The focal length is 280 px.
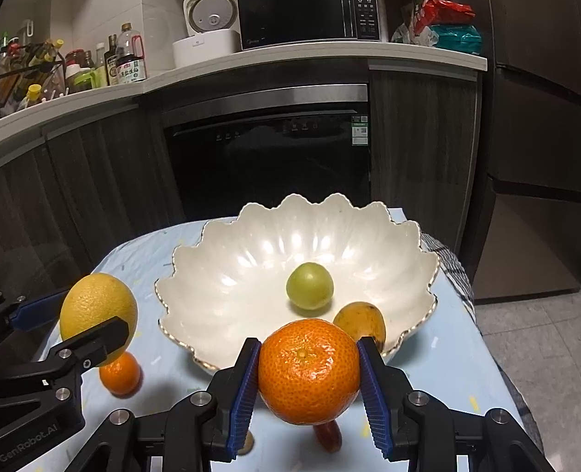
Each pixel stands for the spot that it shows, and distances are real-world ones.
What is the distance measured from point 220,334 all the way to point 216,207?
66.2 cm

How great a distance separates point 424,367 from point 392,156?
2.146 ft

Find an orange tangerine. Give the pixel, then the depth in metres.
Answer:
[309, 370], 0.092 metres

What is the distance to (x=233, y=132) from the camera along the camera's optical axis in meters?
0.752

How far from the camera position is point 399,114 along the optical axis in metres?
0.679

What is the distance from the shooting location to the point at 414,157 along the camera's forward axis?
73.6cm

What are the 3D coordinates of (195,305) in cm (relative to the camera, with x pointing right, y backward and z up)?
(-10.3, -28.9, -7.3)

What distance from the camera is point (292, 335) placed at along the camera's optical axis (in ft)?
0.343

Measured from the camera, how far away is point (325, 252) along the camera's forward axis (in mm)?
375

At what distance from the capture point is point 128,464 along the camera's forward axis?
0.142 ft

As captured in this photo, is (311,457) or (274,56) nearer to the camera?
(311,457)

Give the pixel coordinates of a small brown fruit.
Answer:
[247, 444]

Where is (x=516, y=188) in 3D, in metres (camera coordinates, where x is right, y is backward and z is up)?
(0.645, -0.622, 0.163)

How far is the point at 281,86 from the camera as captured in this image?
678 millimetres

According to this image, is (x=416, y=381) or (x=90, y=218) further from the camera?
(x=90, y=218)

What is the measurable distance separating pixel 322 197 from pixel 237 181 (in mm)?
255

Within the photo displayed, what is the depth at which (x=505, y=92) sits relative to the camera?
514 mm

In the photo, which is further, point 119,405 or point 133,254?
point 133,254

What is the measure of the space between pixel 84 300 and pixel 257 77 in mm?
705
